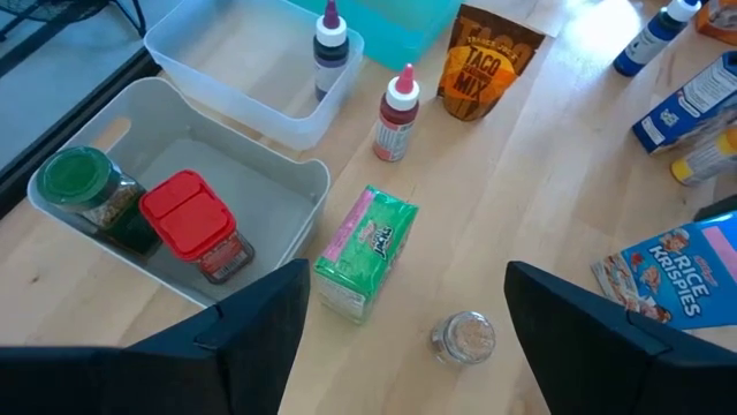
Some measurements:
> Approaching the red-capped bottle at (x=400, y=99) to sweep it over to the red-lidded jar: come at it from the right or left, in camera terms?
Right
> In the camera image, if the gripper moves a little to the left, is it moving away from or toward the red-lidded jar?
Toward
